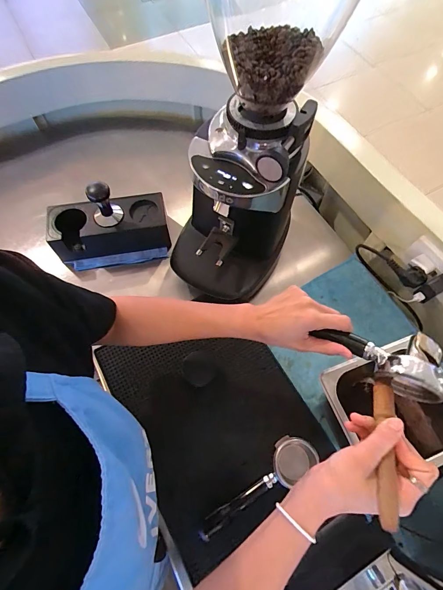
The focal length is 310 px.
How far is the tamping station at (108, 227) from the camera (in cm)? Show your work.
Edge pixels: (46, 227), (168, 227)
Physical size ≈ 25.6 cm
Size in pixels = 168 - 46 = 122 px
Distance = focal length · physical size / size in pixels = 310 · 25.6 / 122 = 65.0 cm
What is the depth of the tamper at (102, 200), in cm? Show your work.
Edge pixels: (89, 184), (115, 226)
Physical size ≈ 9.6 cm
Size in pixels = √((115 - 89)² + (226 - 184)²) = 49 px
Distance = focal length · physical size / size in pixels = 310 · 9.6 / 49 = 60.7 cm
